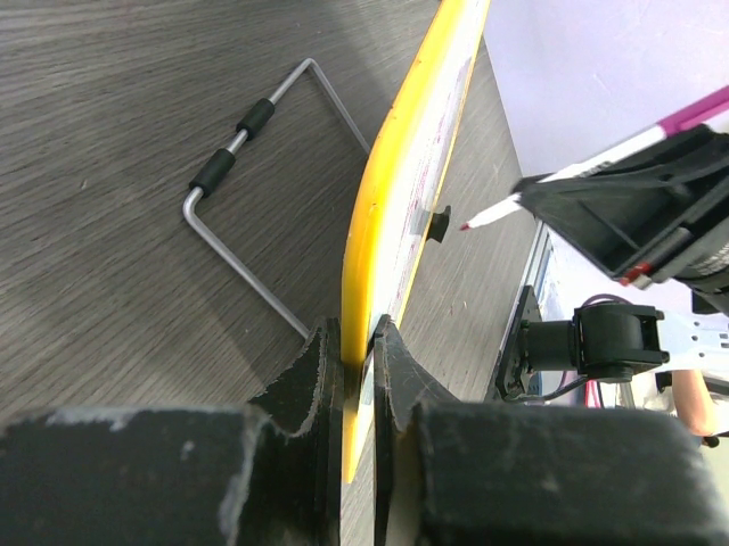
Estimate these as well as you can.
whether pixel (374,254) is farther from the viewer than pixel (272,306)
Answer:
no
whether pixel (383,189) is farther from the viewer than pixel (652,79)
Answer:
no
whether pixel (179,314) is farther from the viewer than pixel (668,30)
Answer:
no
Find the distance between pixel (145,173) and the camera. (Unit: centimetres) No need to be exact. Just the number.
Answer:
19
